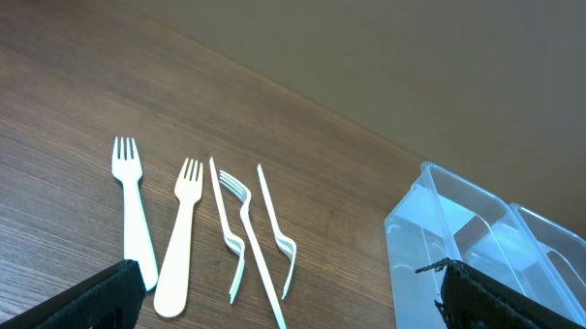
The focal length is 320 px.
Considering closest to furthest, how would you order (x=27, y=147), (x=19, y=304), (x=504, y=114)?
1. (x=19, y=304)
2. (x=27, y=147)
3. (x=504, y=114)

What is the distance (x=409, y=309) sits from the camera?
0.983 ft

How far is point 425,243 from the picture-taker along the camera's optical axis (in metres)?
0.32

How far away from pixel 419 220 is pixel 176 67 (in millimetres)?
405

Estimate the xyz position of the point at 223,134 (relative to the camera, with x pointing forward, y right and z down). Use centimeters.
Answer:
(40.9, -9.0, -3.8)

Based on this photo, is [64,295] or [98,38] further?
[98,38]

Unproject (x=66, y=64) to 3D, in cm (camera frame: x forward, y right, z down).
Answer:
(37.4, -27.1, -12.0)

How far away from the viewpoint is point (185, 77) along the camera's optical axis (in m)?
0.47

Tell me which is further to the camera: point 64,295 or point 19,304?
point 19,304

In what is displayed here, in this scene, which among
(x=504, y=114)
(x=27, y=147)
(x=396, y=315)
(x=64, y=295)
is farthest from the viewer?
(x=504, y=114)

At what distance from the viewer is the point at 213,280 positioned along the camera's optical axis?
0.848 feet

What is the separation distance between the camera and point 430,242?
30.9cm

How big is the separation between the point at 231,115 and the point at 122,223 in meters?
0.23

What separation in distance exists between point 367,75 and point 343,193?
9.78 inches

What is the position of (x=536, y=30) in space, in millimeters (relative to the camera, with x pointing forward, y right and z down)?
(482, 379, -209)

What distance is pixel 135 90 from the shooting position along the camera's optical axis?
1.298 ft

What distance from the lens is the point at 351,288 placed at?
315 mm

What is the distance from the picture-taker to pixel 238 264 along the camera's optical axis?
0.905ft

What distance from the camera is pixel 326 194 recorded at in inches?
16.23

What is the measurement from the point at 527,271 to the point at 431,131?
1.049 ft

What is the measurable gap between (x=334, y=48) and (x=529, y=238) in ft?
1.31

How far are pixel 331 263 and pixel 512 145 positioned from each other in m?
0.49

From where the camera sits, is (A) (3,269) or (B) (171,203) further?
(B) (171,203)
